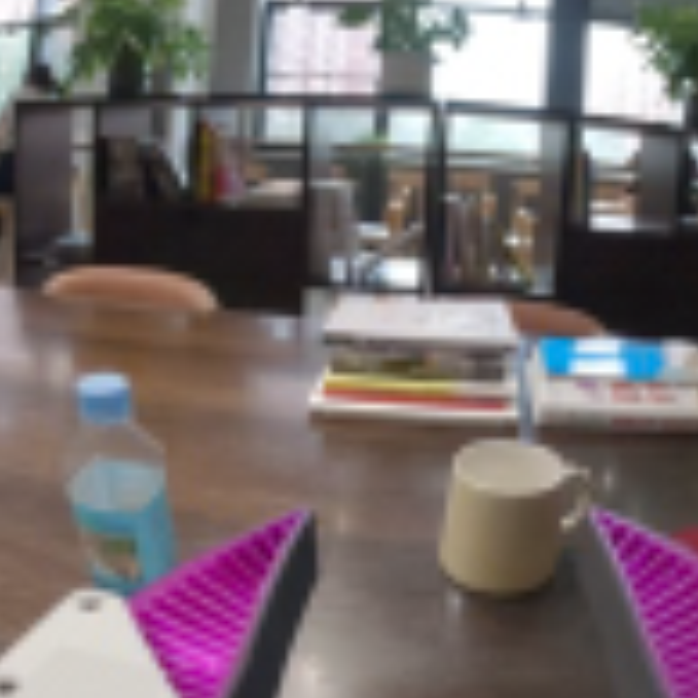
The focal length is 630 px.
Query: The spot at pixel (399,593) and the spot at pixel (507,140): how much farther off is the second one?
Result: Roughly 208.6in farther from the camera.
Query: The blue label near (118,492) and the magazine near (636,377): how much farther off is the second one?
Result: Roughly 16.2in farther from the camera.
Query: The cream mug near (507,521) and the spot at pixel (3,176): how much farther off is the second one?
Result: Roughly 108.1in farther from the camera.
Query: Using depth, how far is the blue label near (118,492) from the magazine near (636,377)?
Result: It comes to 25.5in.
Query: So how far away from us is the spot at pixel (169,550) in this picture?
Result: 14.9in, roughly.
